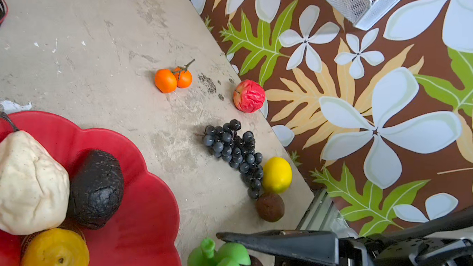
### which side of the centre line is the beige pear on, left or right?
left

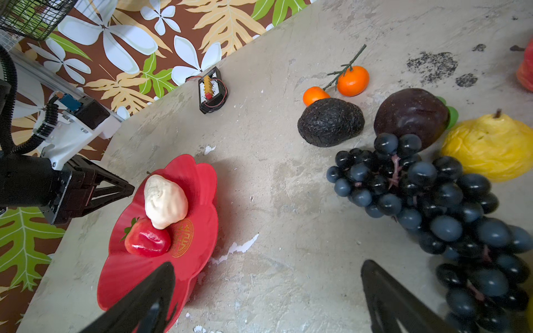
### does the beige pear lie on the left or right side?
left

